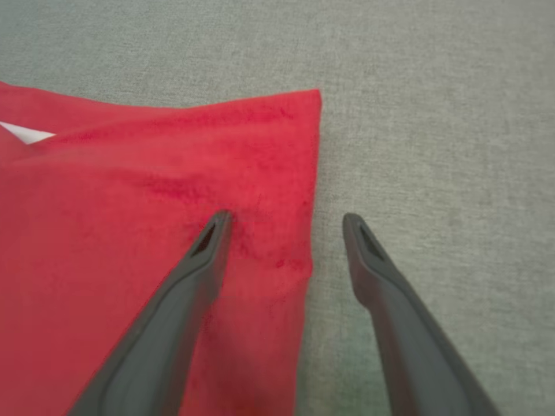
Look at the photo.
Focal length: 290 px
From the viewpoint of this photo, the surface at <199, 299> is 0.078m away.
The straight-line distance between the surface at <321, 69> and the surface at <517, 352> is 0.163m.
The surface at <491, 270> lies at a distance from the surface at <483, 108> of about 0.086m.
The surface at <321, 69> is at a depth of 0.162m.
Looking at the surface at <491, 270> and the surface at <336, 81>, the one further back is the surface at <336, 81>.
